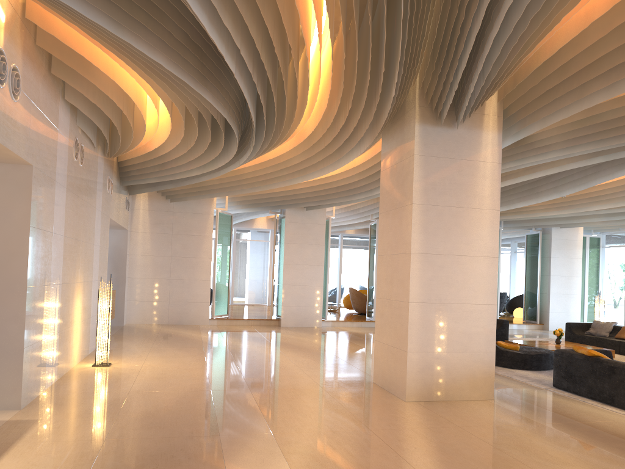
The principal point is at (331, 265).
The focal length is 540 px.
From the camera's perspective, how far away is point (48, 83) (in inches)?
246

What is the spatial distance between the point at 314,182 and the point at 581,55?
28.6 feet

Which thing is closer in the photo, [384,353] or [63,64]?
[63,64]

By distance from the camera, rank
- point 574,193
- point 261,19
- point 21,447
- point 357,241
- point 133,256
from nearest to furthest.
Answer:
point 21,447 → point 261,19 → point 574,193 → point 133,256 → point 357,241

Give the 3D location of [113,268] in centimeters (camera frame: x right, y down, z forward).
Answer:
(-588, 7, 1464)

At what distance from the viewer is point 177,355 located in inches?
390

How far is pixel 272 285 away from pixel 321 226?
2319mm

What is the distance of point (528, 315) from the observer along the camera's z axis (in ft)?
63.3

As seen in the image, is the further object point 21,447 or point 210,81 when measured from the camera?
point 210,81

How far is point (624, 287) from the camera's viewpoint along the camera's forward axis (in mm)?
18711

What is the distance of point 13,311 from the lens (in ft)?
18.8

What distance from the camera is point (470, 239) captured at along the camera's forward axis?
706 centimetres

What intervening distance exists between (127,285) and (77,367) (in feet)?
24.0

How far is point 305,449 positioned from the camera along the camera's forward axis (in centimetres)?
478

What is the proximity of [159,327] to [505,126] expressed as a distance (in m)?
10.6

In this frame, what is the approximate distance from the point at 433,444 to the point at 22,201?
4898mm

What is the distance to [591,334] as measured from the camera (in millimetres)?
13736

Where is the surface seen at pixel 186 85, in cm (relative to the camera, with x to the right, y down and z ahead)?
(-163, -203, 608)

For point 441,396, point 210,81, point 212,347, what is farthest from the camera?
point 212,347

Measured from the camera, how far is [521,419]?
6.13m

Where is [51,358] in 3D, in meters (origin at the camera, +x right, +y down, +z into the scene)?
(-3.59, 1.18, 6.94)

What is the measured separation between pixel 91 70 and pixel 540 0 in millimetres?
5247

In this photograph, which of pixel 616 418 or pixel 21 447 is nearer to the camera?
pixel 21 447
